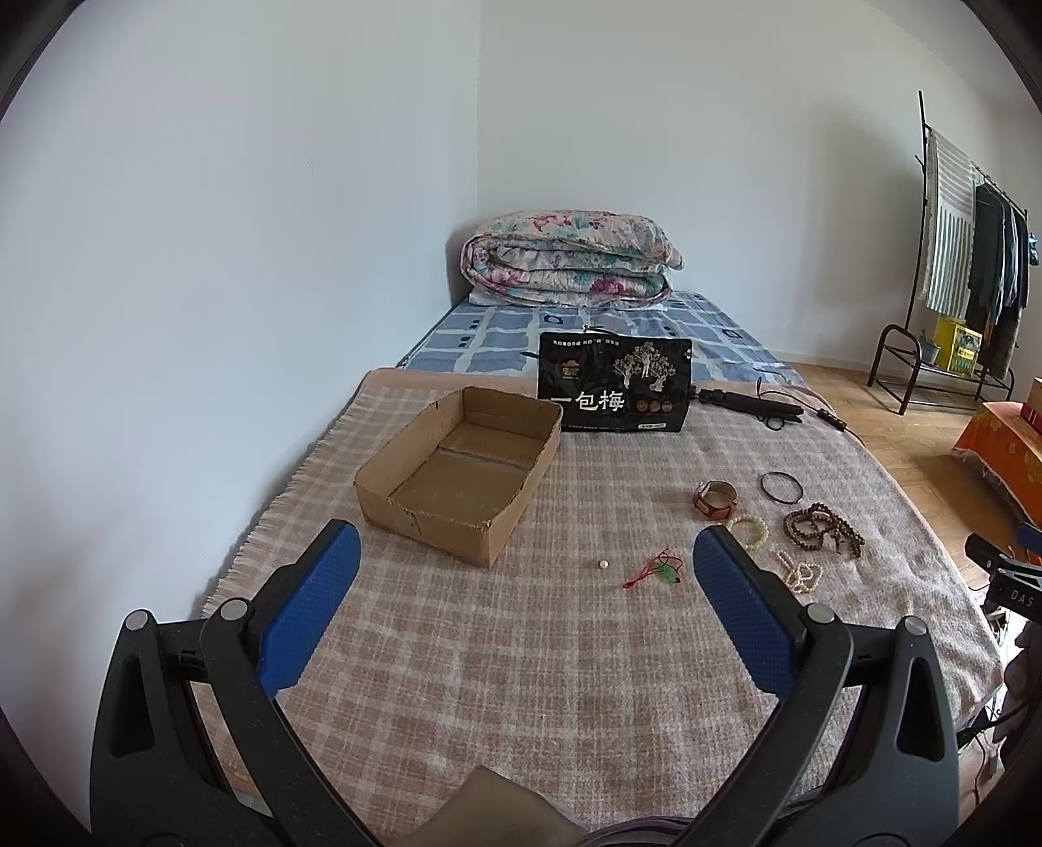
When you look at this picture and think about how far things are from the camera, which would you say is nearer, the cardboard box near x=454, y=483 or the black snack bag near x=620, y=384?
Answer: The cardboard box.
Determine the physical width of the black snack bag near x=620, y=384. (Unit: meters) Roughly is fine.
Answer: 0.15 meters.
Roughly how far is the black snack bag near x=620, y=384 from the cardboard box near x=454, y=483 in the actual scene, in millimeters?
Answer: 285 millimeters.
